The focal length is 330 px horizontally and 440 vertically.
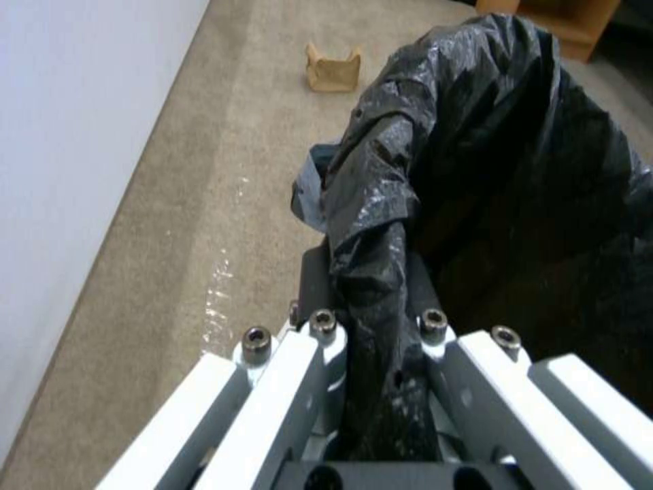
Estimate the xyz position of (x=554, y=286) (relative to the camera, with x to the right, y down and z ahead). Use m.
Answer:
(0.134, 0.018, 0.195)

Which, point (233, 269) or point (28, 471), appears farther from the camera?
point (233, 269)

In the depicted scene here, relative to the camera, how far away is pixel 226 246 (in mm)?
611

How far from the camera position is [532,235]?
0.630 ft

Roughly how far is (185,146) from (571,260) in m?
0.725

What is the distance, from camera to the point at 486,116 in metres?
0.157

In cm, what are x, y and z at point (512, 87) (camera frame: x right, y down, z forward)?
(8.6, -5.5, 15.4)

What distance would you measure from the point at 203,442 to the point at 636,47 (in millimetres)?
2281

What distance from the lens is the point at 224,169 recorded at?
0.714 metres

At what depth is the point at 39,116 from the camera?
1.313 ft

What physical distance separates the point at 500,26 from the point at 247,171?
631mm

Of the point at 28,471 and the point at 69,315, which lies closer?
the point at 28,471

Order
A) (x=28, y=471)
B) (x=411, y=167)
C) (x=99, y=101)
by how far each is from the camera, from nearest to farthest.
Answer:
(x=411, y=167)
(x=28, y=471)
(x=99, y=101)

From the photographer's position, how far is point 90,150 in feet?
1.656

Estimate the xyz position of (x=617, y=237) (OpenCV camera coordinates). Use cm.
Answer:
(15.7, -0.3, 18.0)

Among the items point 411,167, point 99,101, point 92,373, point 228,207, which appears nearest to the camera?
point 411,167

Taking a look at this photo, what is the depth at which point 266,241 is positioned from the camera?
63.3cm

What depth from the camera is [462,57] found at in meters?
0.136

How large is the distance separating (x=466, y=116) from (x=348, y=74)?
2.728 feet

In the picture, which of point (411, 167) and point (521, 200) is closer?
point (411, 167)

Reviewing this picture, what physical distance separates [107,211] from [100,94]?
14.1cm

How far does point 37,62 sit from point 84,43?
97mm

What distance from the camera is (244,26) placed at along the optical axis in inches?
42.17
